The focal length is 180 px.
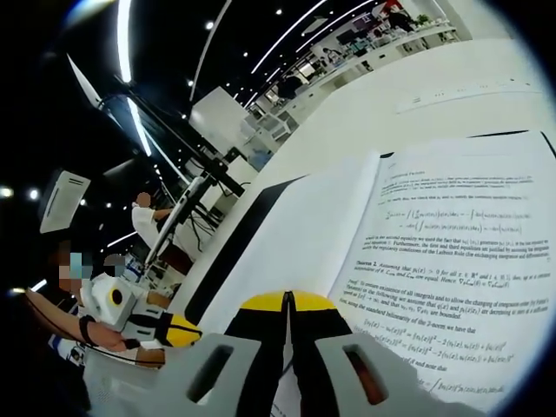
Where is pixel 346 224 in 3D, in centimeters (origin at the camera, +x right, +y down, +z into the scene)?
(5.2, 1.1, 15.0)

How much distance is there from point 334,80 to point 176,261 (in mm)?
3250

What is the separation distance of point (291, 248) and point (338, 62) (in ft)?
17.63

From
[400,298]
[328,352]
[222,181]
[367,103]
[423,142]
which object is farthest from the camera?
[222,181]

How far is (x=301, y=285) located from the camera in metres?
0.14

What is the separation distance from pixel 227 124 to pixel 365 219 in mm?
4507

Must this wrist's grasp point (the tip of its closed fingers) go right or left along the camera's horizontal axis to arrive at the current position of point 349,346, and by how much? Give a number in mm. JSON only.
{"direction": "right", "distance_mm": 20}

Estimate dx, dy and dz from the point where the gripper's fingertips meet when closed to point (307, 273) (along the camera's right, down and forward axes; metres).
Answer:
(0.015, -0.011, 0.021)

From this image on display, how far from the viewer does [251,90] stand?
456.1 centimetres

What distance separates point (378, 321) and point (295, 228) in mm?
142

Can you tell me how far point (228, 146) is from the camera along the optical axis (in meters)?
4.01

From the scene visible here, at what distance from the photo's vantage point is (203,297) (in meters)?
0.27

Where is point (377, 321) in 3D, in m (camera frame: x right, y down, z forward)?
(0.050, 0.059, 0.077)

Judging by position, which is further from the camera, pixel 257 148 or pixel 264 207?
pixel 257 148

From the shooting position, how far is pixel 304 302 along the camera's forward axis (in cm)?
9.0

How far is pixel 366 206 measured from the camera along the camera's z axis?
0.475 feet

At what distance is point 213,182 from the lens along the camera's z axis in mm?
550

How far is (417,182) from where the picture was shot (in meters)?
0.11

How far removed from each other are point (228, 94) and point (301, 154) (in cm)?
487.1

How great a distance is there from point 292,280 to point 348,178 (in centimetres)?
12.4

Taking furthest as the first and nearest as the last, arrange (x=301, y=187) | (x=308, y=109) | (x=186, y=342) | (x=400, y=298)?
(x=308, y=109), (x=301, y=187), (x=186, y=342), (x=400, y=298)

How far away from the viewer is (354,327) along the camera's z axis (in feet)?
0.28

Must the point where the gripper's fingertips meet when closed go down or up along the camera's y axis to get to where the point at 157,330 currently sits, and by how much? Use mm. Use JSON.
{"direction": "down", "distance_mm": 103}

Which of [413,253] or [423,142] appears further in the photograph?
[423,142]

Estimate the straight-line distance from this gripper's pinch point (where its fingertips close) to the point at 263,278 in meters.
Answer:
0.07

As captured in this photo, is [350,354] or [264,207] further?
[264,207]

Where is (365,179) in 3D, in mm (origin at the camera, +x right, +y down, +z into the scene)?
(80, -33, 169)
